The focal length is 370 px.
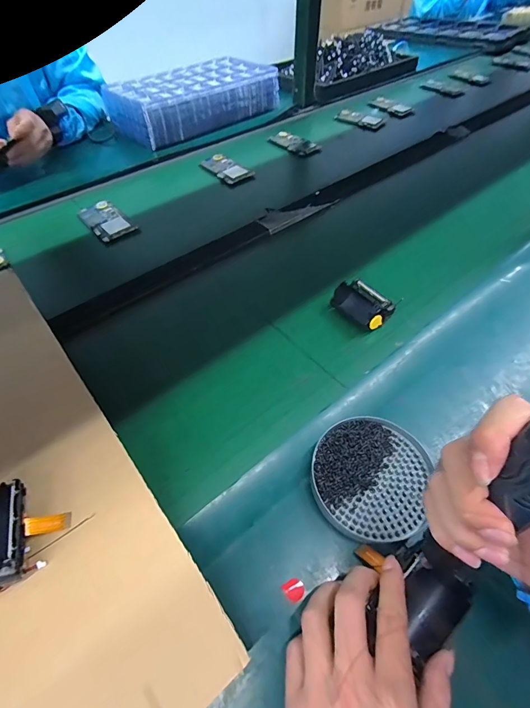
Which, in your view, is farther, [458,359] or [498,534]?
[458,359]

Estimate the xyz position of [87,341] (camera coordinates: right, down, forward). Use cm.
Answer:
(-22.0, -1.6, 45.2)

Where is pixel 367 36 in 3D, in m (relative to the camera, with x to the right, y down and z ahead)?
(0.297, -0.922, 1.063)

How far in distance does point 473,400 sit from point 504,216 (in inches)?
16.31

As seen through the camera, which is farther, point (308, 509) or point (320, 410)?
point (320, 410)

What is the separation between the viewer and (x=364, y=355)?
0.46m

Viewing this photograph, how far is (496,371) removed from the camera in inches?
16.86

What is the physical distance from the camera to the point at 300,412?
40.2 centimetres

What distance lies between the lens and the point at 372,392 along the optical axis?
409mm

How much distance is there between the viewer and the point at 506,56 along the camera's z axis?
48.74 inches

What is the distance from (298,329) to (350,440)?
17.6cm

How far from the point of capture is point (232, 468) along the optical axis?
0.36 meters

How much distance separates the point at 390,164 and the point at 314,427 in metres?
0.71

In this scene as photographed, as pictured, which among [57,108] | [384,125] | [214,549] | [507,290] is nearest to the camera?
[214,549]

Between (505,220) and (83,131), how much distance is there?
0.90 m

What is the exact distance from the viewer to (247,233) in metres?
0.60

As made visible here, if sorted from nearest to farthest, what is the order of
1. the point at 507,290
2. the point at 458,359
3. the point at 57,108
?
the point at 458,359 → the point at 507,290 → the point at 57,108

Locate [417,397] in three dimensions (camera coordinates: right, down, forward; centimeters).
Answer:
(17.1, 4.9, 41.0)

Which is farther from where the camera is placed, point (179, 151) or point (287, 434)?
point (179, 151)

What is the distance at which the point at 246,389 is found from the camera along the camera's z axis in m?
0.42

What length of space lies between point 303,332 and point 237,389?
12.3 cm

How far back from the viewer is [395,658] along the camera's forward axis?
0.23 metres

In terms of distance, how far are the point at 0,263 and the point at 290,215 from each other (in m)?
0.47
